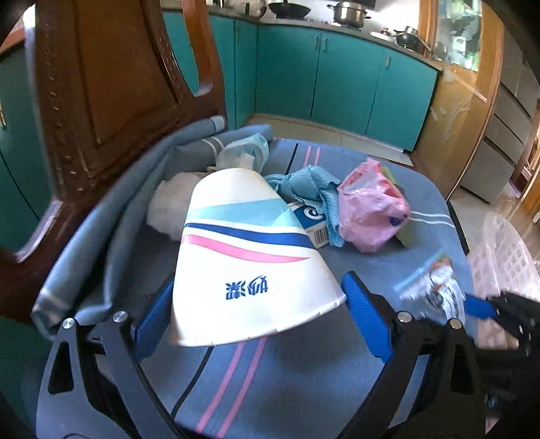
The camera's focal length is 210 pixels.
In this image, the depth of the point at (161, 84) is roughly 18cm.
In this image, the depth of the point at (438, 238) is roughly 19cm.
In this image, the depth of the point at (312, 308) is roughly 8cm.
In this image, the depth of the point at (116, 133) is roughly 14cm.
